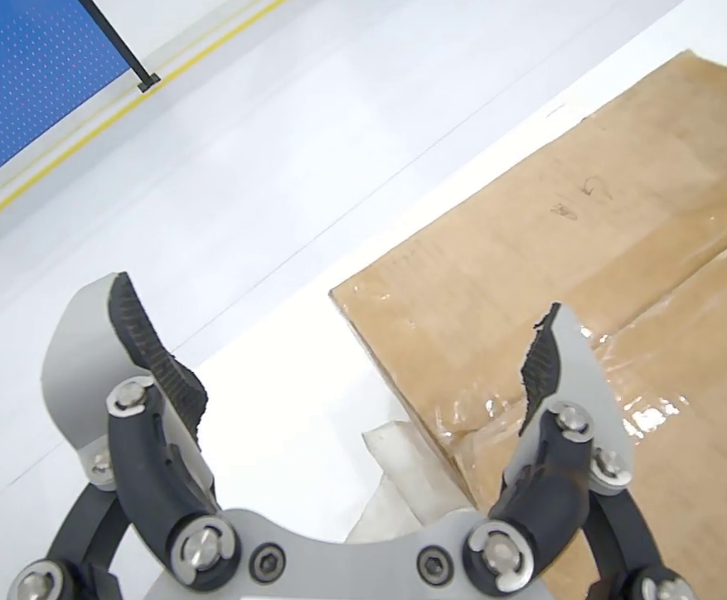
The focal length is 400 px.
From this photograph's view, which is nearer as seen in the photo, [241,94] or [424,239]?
[424,239]

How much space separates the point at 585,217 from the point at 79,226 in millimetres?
2137

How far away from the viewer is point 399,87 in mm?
1583

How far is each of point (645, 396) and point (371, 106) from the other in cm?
162.3

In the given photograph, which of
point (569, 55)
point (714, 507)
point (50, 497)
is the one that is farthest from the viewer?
point (569, 55)

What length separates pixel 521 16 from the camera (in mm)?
1588

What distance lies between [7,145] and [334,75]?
6.307 feet

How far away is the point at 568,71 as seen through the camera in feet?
4.455

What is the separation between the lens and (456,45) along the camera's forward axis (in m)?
1.605

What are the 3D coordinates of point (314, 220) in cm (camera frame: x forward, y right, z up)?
(137.0, -17.0, 27.8)

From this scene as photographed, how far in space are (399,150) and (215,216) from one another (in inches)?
29.77

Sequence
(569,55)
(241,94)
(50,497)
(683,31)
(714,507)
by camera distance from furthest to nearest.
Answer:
(241,94)
(569,55)
(50,497)
(683,31)
(714,507)

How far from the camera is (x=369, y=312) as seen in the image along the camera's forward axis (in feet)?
0.764

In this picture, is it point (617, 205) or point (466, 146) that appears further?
point (466, 146)

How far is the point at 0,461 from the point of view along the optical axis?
1.261m

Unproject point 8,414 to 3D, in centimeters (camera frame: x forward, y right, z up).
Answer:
(134.6, -129.8, -42.3)

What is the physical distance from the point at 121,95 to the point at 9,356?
1732 millimetres

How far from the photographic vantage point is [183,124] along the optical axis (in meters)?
1.926

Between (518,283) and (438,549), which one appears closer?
(438,549)

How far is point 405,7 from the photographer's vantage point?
6.126 ft

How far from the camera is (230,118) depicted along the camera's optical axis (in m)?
1.831

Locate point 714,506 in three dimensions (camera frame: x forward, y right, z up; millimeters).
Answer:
(154, 139, -82)

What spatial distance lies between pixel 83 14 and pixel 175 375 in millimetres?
2746
